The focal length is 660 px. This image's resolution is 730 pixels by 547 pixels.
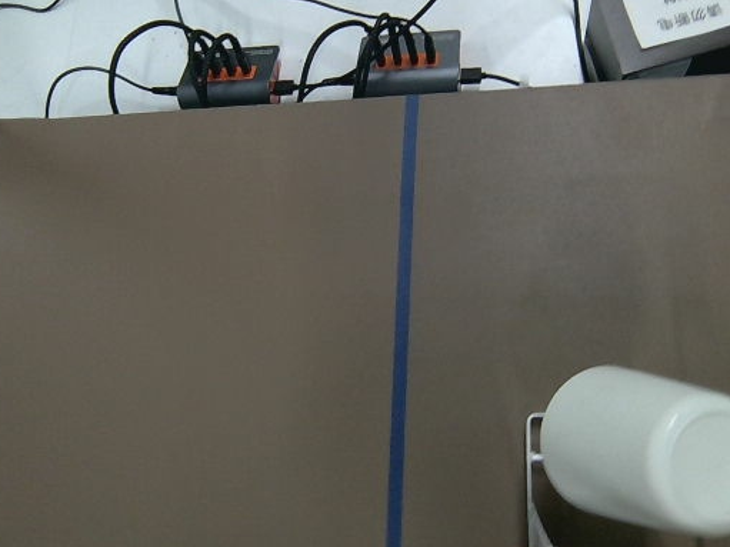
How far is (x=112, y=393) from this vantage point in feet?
1.62

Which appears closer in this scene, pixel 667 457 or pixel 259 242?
pixel 667 457

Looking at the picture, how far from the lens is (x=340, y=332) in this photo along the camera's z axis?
468mm

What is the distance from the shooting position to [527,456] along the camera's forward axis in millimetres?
414

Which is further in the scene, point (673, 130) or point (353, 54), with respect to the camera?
point (353, 54)

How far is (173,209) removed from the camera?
1.707 ft

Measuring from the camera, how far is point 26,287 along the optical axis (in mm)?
532

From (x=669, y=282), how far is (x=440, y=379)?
0.531 ft

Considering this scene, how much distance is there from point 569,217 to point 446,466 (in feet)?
0.61

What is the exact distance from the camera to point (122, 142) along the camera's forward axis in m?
0.55

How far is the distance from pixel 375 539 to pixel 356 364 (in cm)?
11.5

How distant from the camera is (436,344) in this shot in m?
0.45

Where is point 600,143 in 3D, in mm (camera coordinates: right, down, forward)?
(164, -90, 460)

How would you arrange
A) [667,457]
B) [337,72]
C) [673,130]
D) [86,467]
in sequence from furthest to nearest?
[337,72] → [86,467] → [673,130] → [667,457]

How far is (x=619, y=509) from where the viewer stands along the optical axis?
11.18 inches

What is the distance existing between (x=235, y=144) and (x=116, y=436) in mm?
238

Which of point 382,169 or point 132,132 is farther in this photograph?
point 132,132

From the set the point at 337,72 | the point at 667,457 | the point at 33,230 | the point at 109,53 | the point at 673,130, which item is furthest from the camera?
the point at 109,53

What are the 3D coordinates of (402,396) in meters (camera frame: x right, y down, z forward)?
(0.025, 0.084, 0.448)

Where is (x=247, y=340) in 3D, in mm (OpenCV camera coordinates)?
(-85, 49, 481)

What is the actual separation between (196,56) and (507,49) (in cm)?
28.6

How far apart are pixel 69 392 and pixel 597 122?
437mm

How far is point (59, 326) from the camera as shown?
517 millimetres
